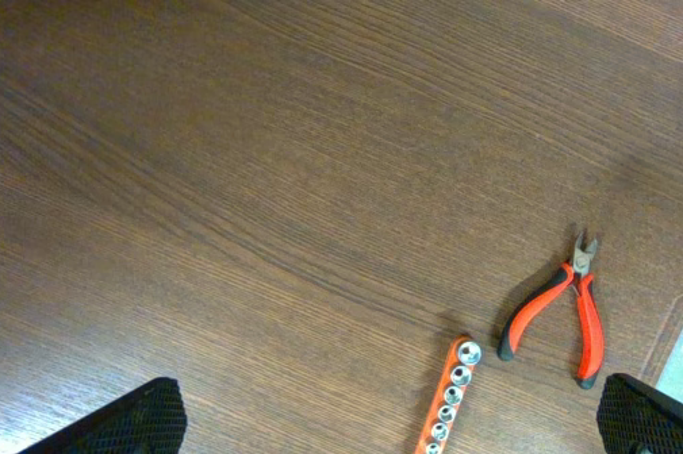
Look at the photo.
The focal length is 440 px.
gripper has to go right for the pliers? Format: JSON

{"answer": true}

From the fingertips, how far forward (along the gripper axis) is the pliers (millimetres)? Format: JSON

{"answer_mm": 207}

